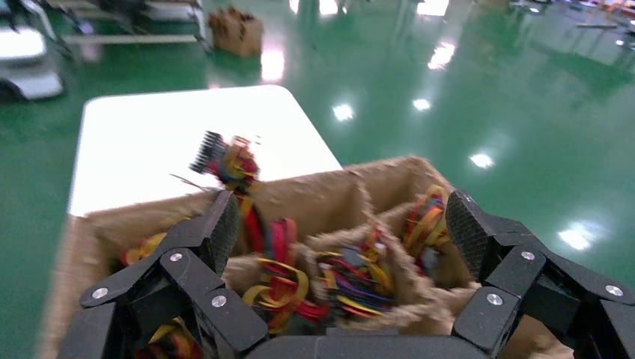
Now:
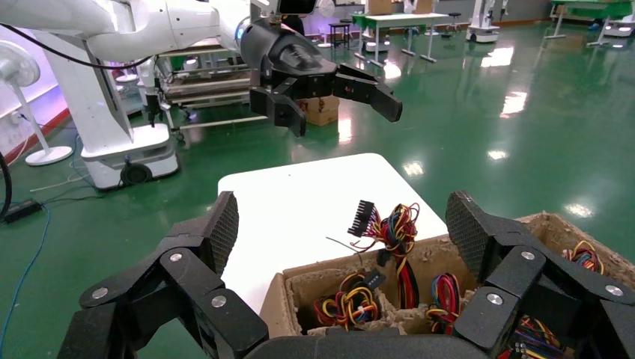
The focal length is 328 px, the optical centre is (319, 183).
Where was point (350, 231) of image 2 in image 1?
[191, 167]
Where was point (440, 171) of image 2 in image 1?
[366, 116]
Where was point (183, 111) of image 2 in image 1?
[70, 19]
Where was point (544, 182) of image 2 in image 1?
[453, 134]
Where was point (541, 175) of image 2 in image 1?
[452, 127]
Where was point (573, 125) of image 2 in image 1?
[487, 82]
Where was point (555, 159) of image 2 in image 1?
[467, 113]
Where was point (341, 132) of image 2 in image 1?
[264, 66]
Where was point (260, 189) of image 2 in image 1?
[141, 118]
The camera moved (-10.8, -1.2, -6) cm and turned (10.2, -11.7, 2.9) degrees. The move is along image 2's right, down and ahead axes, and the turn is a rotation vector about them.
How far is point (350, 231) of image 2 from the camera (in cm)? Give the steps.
Same point in image 1: (191, 167)
Lens distortion: small
Without the rotation = (191, 167) rotated by (-10.2, 11.7, -2.9) degrees = (264, 230)
Parallax in x = 264 - 350 = -86 px
Pixels from centre = 264 - 319 = -55 px
Depth = (focal length · move right - pixels from centre · move ahead) / parallax = (328 · (-10.8) - (-55) · (-6)) / (-86) = (-3542.4 - 330) / (-86) = -3872.4 / (-86) = 45.0 cm
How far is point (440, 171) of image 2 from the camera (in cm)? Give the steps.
Same point in image 1: (366, 116)
Lens distortion: small
Without the rotation = (366, 116) rotated by (-10.2, 11.7, -2.9) degrees = (434, 170)
Parallax in x = 434 - 440 = -6 px, too small to triangulate
Depth ≈ 245.2 cm
